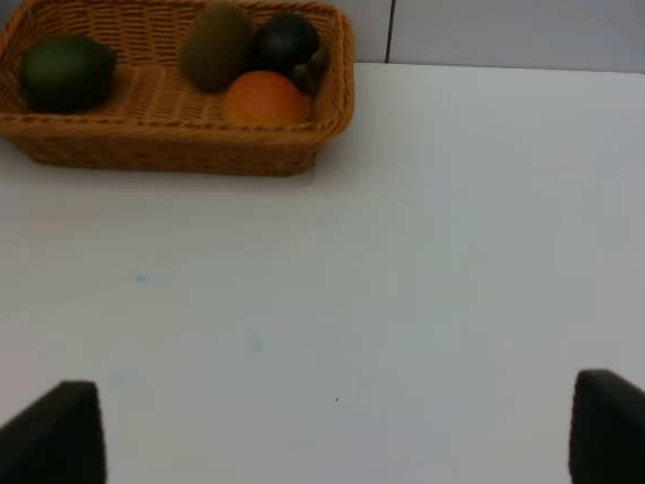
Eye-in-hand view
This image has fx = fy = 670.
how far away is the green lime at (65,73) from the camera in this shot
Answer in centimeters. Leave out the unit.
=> 62.6
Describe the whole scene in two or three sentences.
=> A brown woven basket holding several fruits sits on a white tabletop, near its far edge. The rest of the table is mostly bare apart from a few faint marks. Two dark gripper fingers poke in at the bottom corners.
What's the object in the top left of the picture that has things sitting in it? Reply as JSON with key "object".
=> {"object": "woven basket"}
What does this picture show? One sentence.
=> A robot gripper's view of a mostly empty white table with a wicker basket of fruit on it.
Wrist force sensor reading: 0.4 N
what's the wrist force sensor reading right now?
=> 0.4 N
